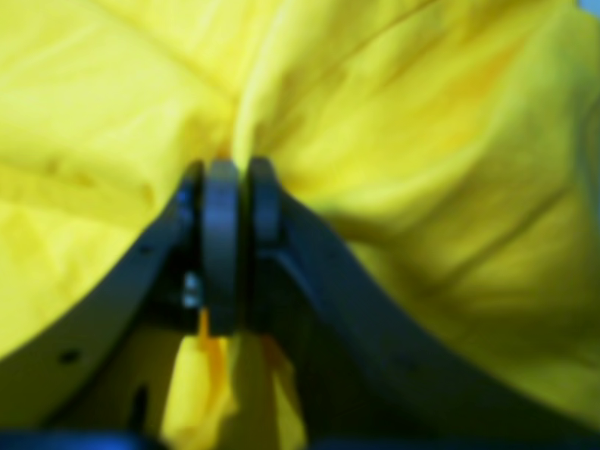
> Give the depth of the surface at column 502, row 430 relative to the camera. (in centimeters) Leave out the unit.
5
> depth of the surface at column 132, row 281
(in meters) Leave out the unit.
0.07
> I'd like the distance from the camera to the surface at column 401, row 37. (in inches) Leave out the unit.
5
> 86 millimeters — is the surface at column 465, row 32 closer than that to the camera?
no
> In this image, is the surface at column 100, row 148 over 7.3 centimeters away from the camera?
yes
